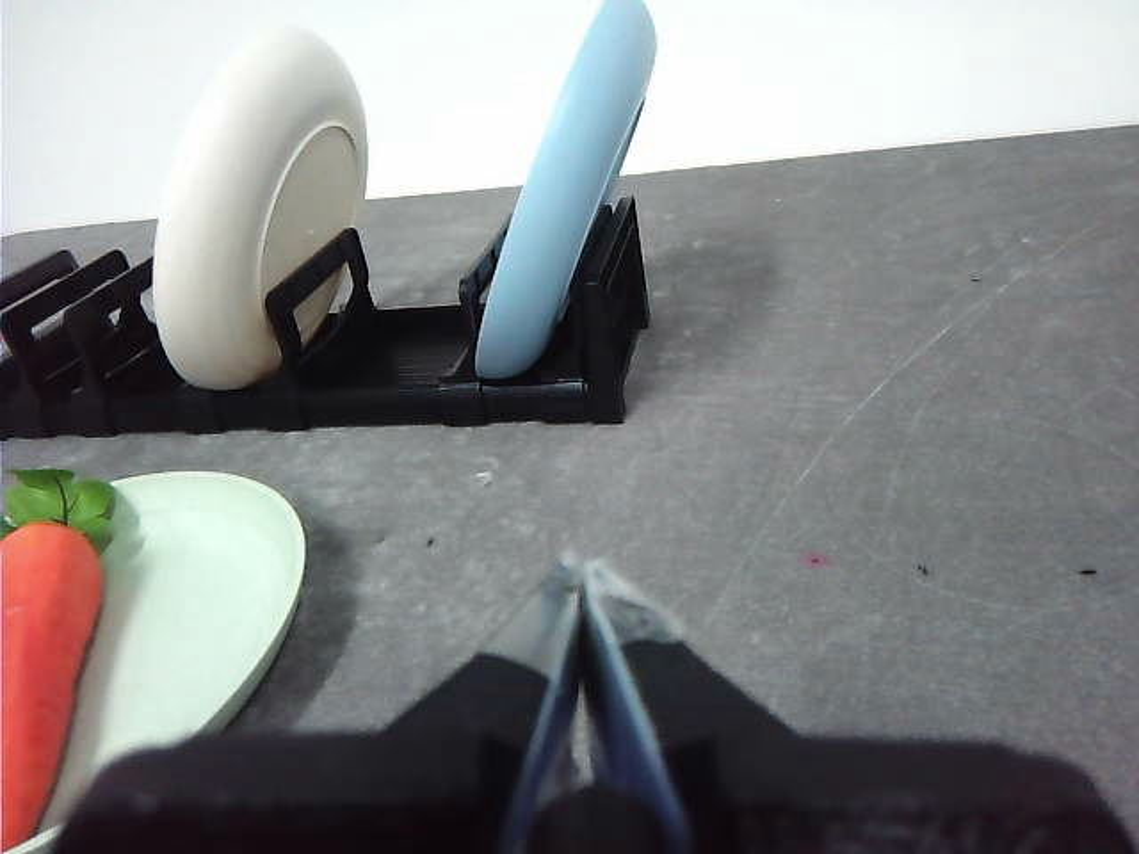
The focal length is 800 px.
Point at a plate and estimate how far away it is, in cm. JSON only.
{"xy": [271, 164], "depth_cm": 36.9}
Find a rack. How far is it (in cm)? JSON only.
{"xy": [84, 365], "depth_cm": 45.1}
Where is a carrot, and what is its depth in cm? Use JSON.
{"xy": [48, 559], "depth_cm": 31.4}
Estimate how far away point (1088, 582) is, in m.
0.27
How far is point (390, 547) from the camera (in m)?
0.34
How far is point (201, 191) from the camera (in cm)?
34.6
